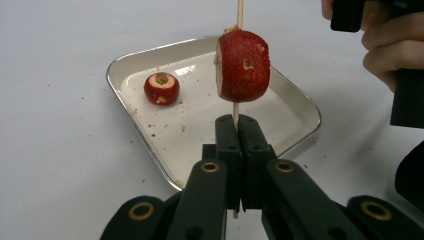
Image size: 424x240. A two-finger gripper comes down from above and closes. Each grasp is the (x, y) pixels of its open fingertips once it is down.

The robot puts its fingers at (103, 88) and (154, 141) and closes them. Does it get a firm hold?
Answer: No

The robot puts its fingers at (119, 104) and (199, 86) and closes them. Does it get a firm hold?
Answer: No

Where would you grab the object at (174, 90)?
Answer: [[131, 93], [190, 94]]

